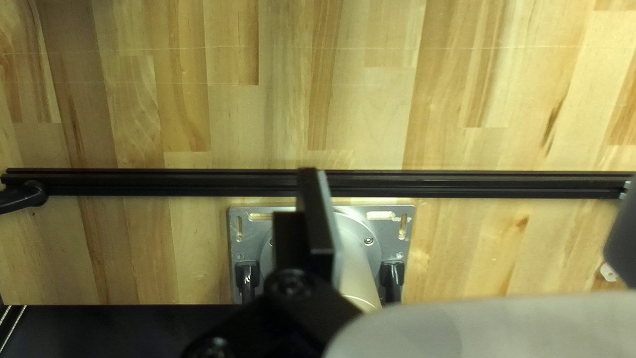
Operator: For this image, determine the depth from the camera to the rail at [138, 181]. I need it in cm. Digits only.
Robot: 48.8
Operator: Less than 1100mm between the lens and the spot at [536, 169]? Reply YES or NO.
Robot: YES
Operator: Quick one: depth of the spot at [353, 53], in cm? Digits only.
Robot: 46.3
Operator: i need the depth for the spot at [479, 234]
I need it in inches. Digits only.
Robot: 22.5
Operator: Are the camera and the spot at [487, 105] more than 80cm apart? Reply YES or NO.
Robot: NO
